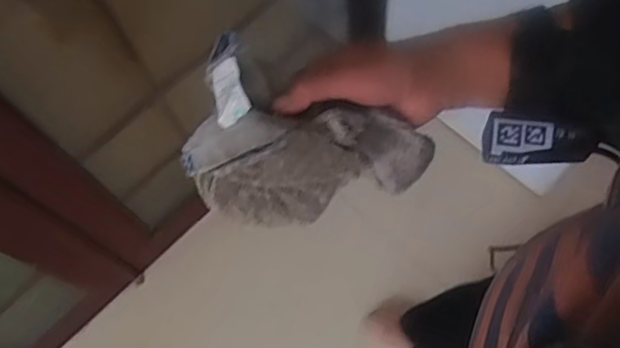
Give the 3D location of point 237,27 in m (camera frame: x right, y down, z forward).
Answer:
(-0.204, -0.413, 1.605)

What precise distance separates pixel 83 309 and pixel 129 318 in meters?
0.110

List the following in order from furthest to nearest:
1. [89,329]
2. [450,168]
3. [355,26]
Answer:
1. [355,26]
2. [89,329]
3. [450,168]

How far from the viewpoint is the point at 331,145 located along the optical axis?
1.262 ft

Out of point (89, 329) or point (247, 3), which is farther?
point (247, 3)

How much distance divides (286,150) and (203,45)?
1370 mm

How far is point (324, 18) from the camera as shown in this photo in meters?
1.537

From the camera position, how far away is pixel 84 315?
1.362 m

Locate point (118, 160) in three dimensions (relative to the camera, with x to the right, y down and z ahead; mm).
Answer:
(-419, -30, 1247)

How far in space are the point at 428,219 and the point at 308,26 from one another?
0.648 m

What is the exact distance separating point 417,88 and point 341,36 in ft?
3.983

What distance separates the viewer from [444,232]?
128.3 cm

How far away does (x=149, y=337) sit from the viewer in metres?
1.363

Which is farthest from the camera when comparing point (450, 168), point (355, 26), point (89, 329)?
point (355, 26)

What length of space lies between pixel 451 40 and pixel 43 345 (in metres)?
1.260

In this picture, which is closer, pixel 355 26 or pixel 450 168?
pixel 450 168

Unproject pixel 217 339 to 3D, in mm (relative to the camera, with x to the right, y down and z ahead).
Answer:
(-225, 405, 1392)

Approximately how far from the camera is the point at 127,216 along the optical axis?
4.060 ft

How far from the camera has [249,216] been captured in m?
0.411

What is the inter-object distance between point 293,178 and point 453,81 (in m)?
0.132

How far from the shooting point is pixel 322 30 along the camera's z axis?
1576mm

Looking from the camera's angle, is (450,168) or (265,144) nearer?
(265,144)

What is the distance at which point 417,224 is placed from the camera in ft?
4.252
